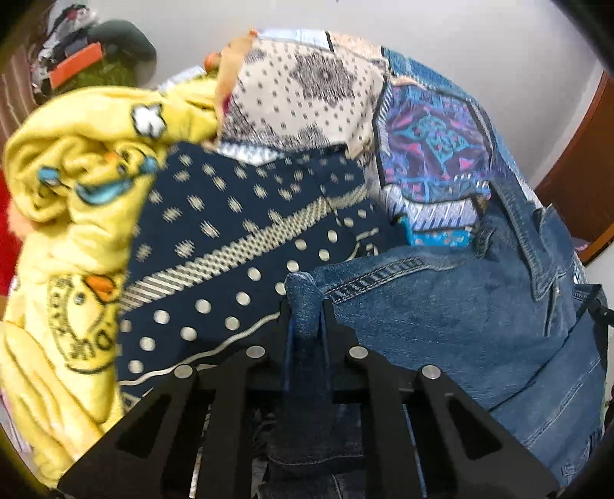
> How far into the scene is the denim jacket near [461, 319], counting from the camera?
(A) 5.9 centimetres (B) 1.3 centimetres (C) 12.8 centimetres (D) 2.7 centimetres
(C) 12.8 centimetres
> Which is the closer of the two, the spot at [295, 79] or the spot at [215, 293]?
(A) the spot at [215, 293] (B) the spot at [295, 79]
(A) the spot at [215, 293]
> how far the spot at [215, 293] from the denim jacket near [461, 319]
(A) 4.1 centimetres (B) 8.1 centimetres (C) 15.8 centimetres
(C) 15.8 centimetres
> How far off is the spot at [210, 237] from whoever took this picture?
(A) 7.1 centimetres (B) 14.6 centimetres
(B) 14.6 centimetres
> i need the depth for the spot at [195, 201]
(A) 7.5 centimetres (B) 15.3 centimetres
(B) 15.3 centimetres
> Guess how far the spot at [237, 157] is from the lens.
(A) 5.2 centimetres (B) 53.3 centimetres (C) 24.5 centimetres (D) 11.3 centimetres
(C) 24.5 centimetres
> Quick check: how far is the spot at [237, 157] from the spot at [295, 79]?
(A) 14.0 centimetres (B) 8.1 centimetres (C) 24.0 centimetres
(A) 14.0 centimetres
